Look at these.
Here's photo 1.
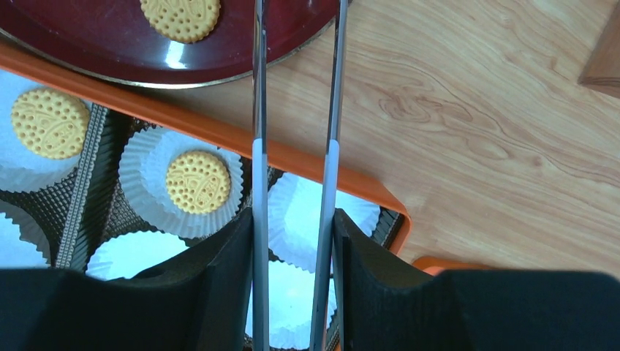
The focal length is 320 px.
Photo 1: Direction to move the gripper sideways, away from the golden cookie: right.
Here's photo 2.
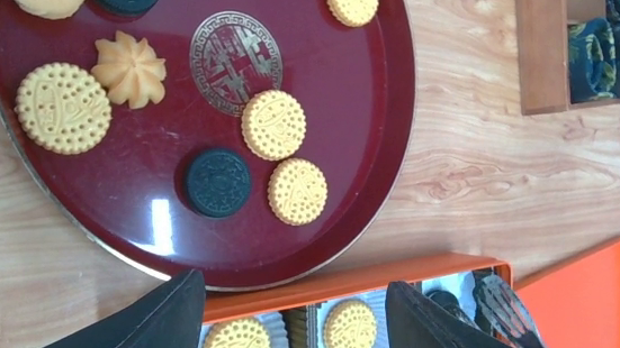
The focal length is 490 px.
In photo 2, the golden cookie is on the left.
